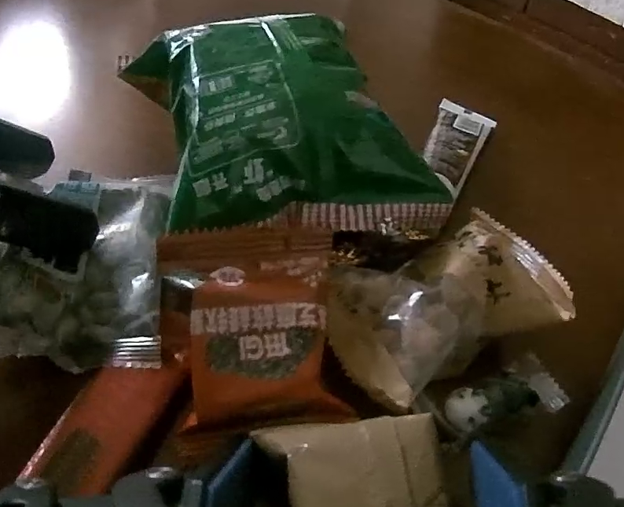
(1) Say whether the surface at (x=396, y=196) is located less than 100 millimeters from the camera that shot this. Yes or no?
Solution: no
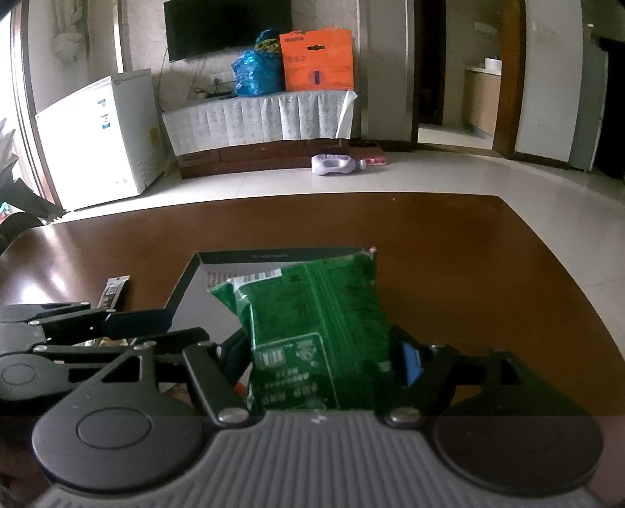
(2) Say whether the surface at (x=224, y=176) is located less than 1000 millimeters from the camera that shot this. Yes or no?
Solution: no
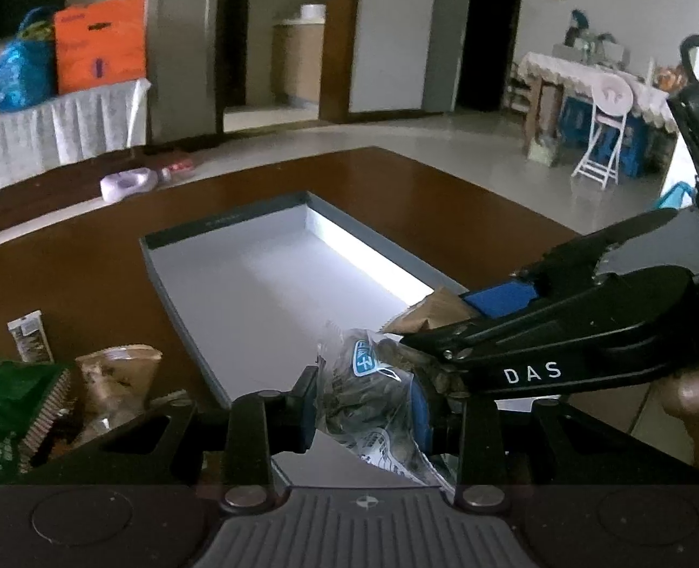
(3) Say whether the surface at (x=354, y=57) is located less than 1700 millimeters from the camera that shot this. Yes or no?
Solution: no
